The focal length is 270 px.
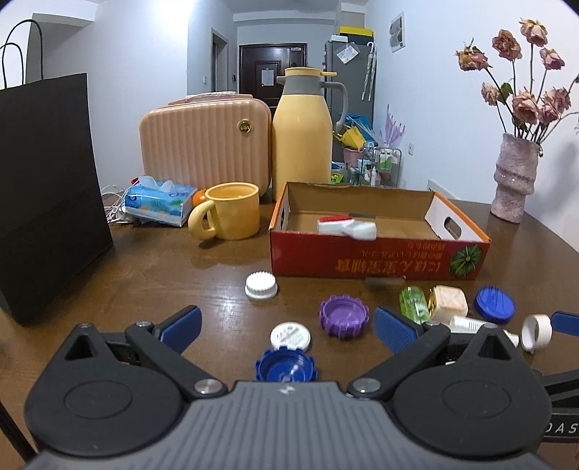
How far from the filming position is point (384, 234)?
0.491m

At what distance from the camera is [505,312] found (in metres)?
0.265

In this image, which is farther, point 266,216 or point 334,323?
point 266,216

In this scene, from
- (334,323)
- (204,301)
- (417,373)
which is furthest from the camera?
(204,301)

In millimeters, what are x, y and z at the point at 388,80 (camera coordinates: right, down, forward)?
(972, -1563, 2158)

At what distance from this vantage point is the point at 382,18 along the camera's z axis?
1969 millimetres

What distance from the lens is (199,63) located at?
8.115ft

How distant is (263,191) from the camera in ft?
1.978

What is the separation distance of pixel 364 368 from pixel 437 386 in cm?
20.7

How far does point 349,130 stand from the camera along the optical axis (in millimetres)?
2592

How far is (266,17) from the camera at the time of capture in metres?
3.346

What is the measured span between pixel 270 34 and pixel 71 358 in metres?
5.073

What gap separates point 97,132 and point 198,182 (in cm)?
304.2

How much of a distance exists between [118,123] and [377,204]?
311.2 cm

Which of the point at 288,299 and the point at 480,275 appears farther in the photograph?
the point at 480,275

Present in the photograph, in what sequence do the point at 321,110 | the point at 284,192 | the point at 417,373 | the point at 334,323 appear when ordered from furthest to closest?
1. the point at 321,110
2. the point at 284,192
3. the point at 334,323
4. the point at 417,373

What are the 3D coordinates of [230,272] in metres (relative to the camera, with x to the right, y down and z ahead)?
(-0.083, 0.044, 0.382)

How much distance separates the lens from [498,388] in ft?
0.151

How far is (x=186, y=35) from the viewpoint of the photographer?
201.3 centimetres

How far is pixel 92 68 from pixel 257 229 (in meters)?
3.436

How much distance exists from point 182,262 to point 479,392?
0.414 m

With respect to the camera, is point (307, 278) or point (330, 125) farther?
point (330, 125)

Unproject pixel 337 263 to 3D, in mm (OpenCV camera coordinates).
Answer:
(65, 29, 353)
